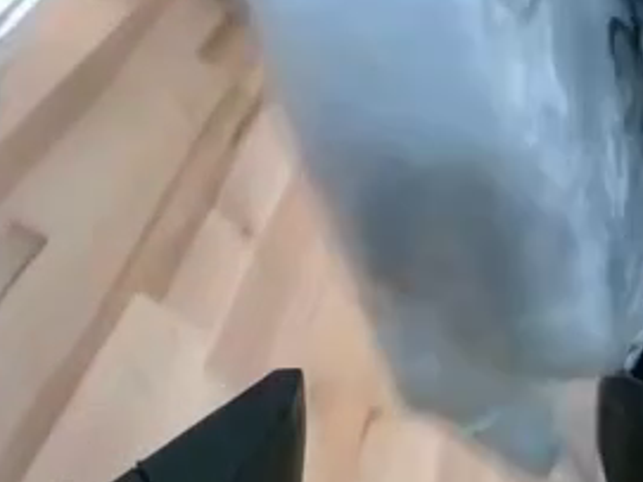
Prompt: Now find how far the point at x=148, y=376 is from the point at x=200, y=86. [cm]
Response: about 20.4 centimetres

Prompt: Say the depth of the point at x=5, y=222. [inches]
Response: about 13.7 inches

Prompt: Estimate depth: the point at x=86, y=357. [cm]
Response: about 33.0 centimetres

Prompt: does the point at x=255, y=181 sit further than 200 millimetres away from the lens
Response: yes

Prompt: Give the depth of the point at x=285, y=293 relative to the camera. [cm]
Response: about 41.3 centimetres

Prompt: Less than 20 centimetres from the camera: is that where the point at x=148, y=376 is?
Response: no

